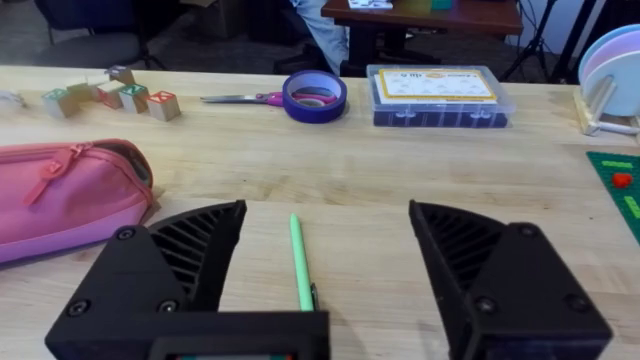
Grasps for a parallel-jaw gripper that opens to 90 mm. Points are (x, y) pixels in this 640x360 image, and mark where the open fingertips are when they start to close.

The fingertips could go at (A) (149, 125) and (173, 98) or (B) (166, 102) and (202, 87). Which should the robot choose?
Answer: A

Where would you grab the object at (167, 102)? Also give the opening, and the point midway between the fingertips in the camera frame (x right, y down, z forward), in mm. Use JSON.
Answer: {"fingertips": [[146, 121], [185, 103]], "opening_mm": 65, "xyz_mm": [-232, -92, 538]}

